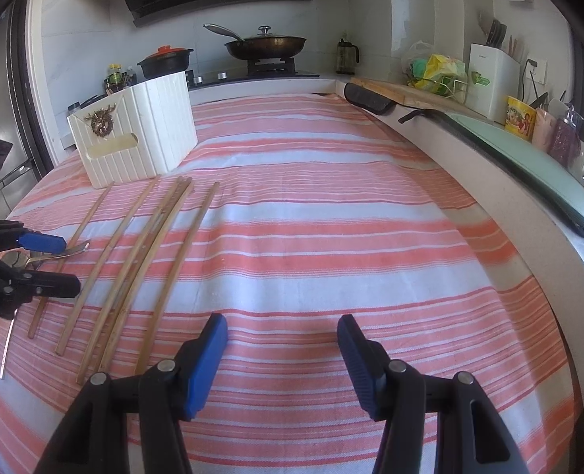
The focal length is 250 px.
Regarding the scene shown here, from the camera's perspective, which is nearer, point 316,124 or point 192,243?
point 192,243

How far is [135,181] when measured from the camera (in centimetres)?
26.7

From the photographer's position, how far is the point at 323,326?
0.125 m

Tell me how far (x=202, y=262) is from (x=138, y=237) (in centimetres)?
7.9

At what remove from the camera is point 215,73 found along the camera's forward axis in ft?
3.335

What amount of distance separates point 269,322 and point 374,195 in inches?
6.14

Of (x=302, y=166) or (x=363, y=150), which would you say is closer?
(x=302, y=166)

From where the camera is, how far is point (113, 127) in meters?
0.214

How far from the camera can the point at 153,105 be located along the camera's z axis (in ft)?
0.712

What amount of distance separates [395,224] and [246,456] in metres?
0.188

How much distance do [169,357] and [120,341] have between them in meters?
0.039

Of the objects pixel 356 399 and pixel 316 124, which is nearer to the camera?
pixel 356 399

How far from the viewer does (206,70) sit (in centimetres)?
99.8

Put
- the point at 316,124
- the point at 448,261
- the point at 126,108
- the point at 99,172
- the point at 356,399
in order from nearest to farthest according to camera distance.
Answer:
the point at 356,399 < the point at 448,261 < the point at 126,108 < the point at 99,172 < the point at 316,124

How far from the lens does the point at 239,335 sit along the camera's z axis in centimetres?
12.0

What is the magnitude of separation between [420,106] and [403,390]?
39.7 centimetres

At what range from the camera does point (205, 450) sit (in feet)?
0.235

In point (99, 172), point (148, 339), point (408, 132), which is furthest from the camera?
point (408, 132)

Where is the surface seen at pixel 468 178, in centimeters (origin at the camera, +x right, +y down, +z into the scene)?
(19.2, -6.7, 20.8)

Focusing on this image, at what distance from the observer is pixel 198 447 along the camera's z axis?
0.236ft

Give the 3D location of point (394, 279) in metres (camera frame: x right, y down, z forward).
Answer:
(0.067, 0.027, 0.147)

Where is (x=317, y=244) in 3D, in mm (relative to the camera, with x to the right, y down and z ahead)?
(18, 5, 172)

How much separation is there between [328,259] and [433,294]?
2.98 inches
